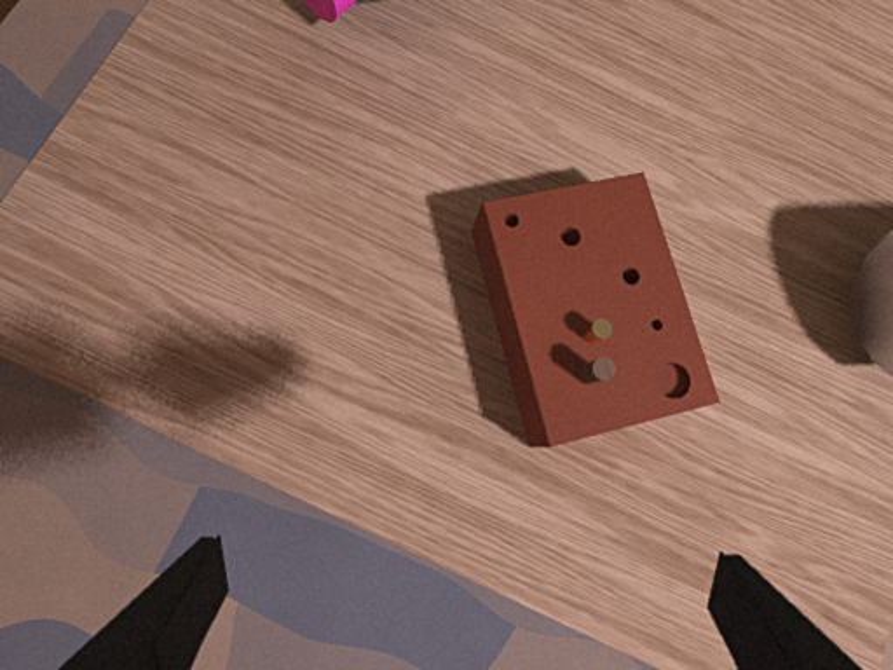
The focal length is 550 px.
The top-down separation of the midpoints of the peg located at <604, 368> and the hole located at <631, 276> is 4.9 cm.
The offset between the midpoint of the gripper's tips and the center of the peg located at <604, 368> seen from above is 8.6 cm.
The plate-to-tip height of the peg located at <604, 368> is 1.7 cm.
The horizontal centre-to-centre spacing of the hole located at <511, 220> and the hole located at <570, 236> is 2.7 cm.
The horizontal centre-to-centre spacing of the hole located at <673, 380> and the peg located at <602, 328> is 4.0 cm.
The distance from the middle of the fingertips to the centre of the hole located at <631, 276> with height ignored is 13.2 cm.
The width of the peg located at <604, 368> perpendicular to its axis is 0.9 cm.
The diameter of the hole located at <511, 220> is 0.7 cm.
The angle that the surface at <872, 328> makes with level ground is 90°.
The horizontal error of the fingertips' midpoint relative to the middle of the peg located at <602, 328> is 9.9 cm.
